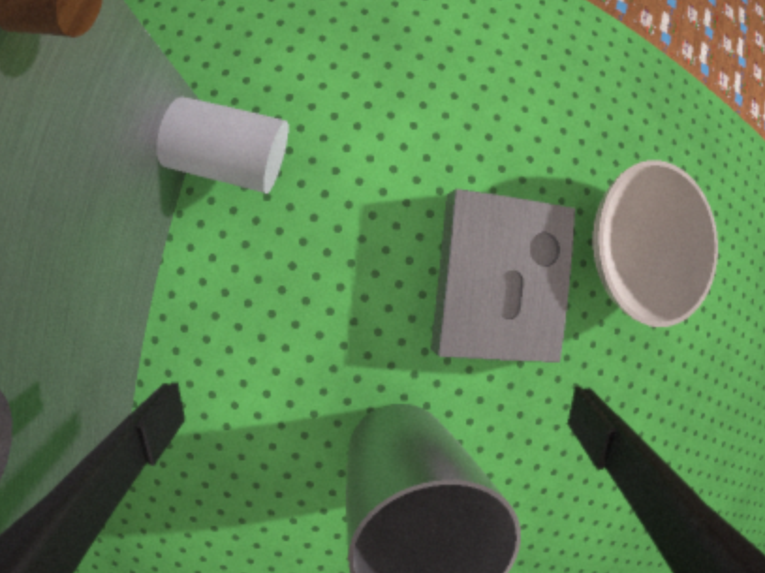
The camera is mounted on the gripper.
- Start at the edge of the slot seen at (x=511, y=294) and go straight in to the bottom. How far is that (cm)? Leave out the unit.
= 0.4
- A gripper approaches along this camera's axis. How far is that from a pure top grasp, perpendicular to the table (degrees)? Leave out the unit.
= 6
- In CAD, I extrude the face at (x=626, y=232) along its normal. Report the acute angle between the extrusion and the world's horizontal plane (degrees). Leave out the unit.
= 90
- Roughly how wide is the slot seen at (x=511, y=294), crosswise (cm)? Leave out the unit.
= 1.2
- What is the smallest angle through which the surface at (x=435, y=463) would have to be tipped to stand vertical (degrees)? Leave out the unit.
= 1
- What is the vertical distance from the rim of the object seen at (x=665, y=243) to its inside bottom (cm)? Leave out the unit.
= 2.8
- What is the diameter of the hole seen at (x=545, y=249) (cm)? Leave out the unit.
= 1.7
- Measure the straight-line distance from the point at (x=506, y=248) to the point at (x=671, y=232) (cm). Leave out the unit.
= 11.7
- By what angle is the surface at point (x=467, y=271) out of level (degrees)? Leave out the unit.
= 0
